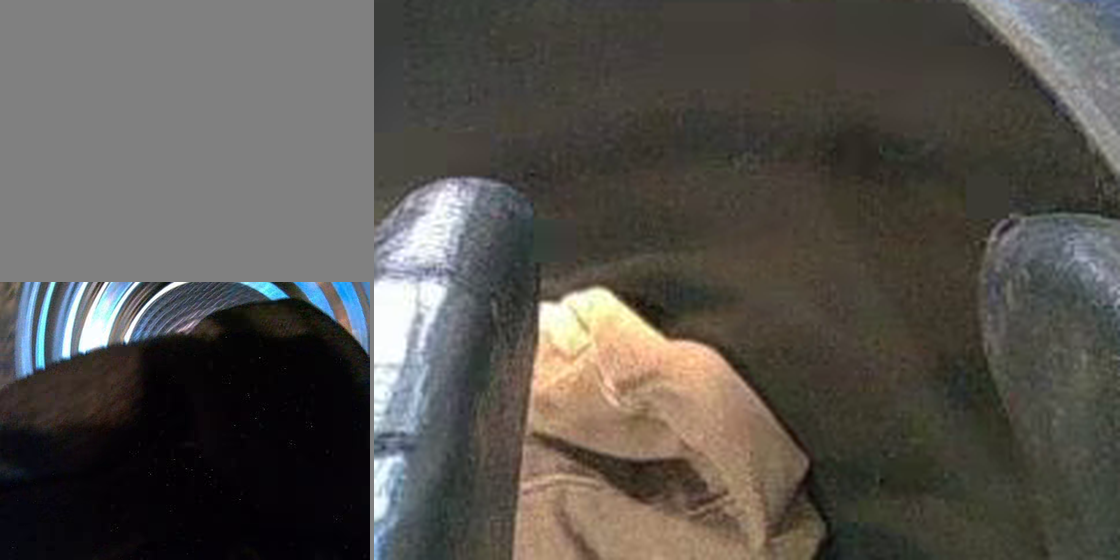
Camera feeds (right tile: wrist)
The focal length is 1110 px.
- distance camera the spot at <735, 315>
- 24.9cm
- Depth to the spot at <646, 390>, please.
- 23.6cm
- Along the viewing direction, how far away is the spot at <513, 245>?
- 8.8cm
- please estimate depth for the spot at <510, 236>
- 8.7cm
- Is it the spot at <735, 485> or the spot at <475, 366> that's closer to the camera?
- the spot at <475, 366>
